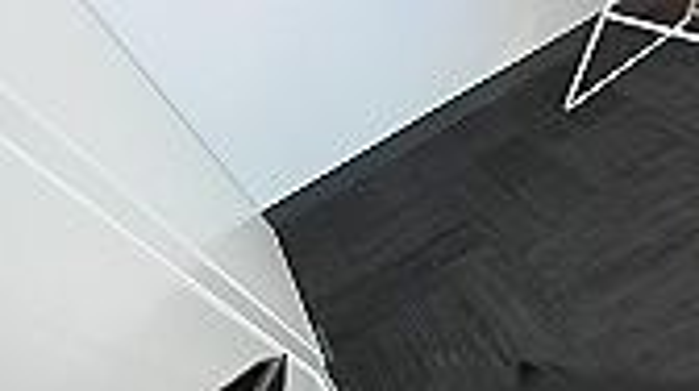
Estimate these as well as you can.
Prompt: farther from camera: the spot at pixel x=114, y=122 or the spot at pixel x=522, y=160?
[1] the spot at pixel x=114, y=122 [2] the spot at pixel x=522, y=160
Response: [2]

Prompt: Which is the far one, the spot at pixel x=538, y=89 or the spot at pixel x=630, y=135?
[1] the spot at pixel x=538, y=89 [2] the spot at pixel x=630, y=135
Response: [1]

Prompt: is the spot at pixel x=455, y=230 closer than 2000 mm to the camera
[1] Yes [2] No
Response: [1]

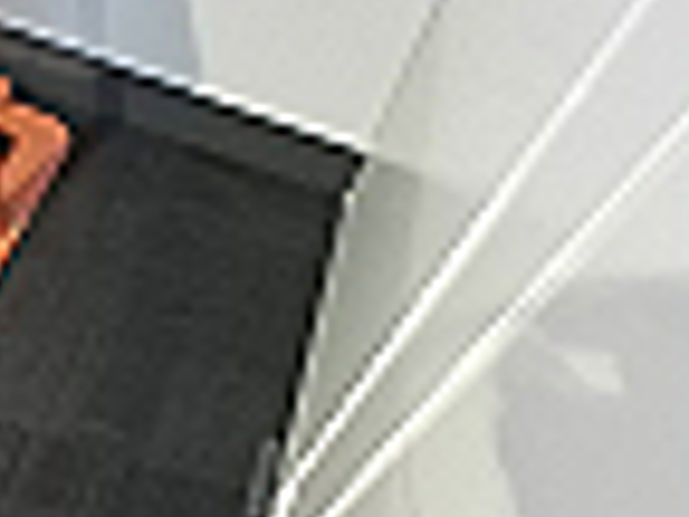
Prompt: is the spot at pixel x=349, y=4 closer than 2000 mm to the camera
[1] Yes [2] No
Response: [1]

